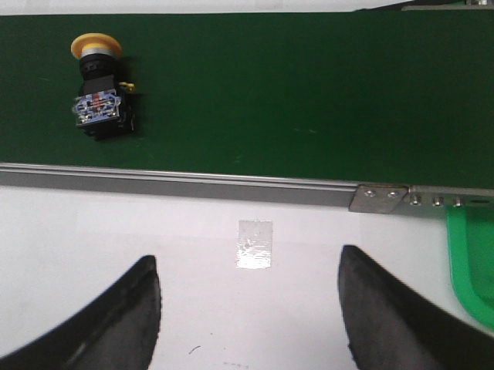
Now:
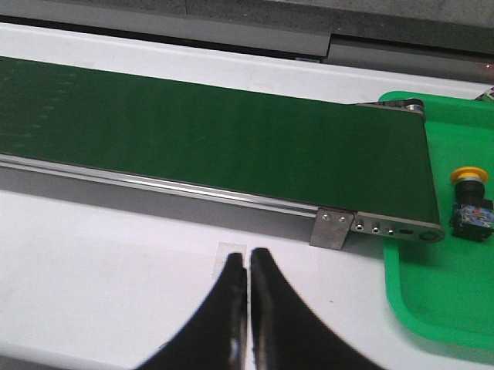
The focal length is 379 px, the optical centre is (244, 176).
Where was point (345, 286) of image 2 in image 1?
[396, 259]
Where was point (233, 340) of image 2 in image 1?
on the gripper
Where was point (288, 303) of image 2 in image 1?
on the gripper
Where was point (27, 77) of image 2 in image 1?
out of view
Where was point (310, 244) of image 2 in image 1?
[349, 210]
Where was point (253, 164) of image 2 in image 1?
[267, 131]
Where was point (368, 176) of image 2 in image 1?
[426, 127]
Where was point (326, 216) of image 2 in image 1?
[370, 192]
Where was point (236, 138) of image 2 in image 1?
[240, 93]
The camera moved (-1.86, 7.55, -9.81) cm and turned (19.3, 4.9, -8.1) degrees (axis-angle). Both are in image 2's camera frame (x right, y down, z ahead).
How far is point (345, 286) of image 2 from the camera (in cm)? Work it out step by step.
In image 1: (396, 259)
Lens distortion: small
Without the rotation = (396, 259) rotated by (-19.3, -4.9, 8.1) degrees = (355, 426)
Shift in y = 426 − 286 = 140 px
Pixels from centre = 426 − 176 = 250 px
Depth = (focal length × move down − pixels from centre × move ahead) ÷ shift = (379 × 7.55 − 250 × (-9.81)) ÷ 140 = (2861.45 − (-2452.5)) ÷ 140 = 5313.95 ÷ 140 = 38.0 cm
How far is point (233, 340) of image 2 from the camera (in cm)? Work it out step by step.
In image 1: it moves with the camera, so can't triangulate
Estimated depth ≈ 6.9 cm
